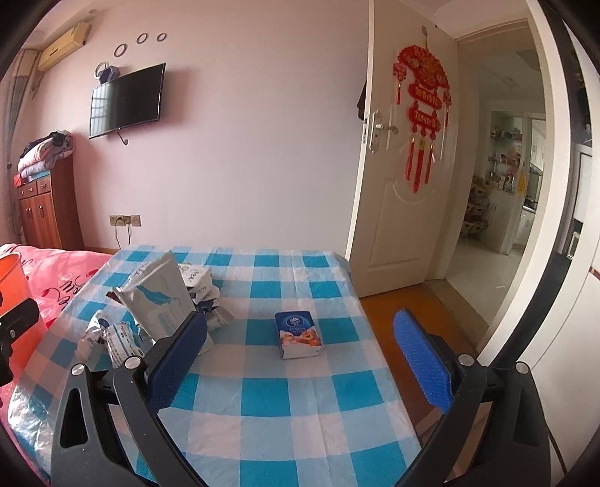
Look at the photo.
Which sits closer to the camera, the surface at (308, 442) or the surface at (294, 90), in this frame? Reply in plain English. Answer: Between the surface at (294, 90) and the surface at (308, 442), the nearer to the camera turns out to be the surface at (308, 442).
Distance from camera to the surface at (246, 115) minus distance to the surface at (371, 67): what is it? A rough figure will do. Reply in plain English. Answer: The difference in camera distance, the surface at (246, 115) minus the surface at (371, 67), is 41 centimeters.
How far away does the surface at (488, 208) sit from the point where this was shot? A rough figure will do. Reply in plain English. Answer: The photo places the surface at (488, 208) at a depth of 256 centimeters.
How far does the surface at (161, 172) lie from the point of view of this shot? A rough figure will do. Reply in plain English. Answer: The surface at (161, 172) appears at a camera distance of 132 centimeters.
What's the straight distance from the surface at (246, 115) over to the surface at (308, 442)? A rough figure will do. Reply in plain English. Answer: The vector from the surface at (246, 115) to the surface at (308, 442) has a length of 150 centimeters.
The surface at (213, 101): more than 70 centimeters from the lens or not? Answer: yes
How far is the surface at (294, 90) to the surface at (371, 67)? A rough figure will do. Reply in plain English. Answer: The straight-line distance between the surface at (294, 90) and the surface at (371, 67) is 53 centimeters.
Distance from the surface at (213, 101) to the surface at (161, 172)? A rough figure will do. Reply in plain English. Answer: Measured in 3D, the distance from the surface at (161, 172) to the surface at (213, 101) is 59 centimeters.
